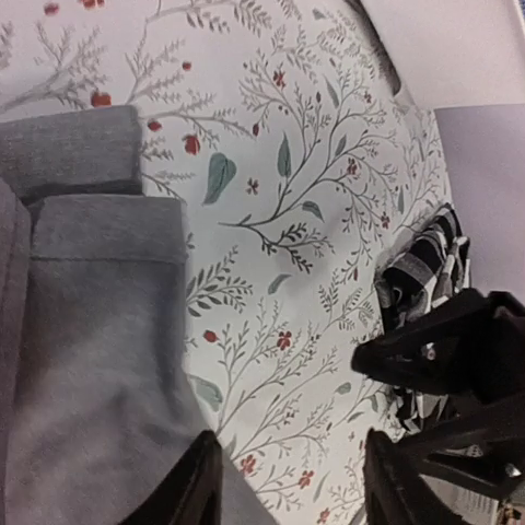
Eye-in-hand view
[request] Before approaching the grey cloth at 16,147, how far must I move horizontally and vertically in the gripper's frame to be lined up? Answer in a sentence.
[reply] The alignment correction needed for the grey cloth at 16,147 in the tool frame is 4.3 in to the left and 3.0 in up.
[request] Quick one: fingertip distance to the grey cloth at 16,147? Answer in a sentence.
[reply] The separation between the fingertips and the grey cloth at 16,147 measures 5.8 in.
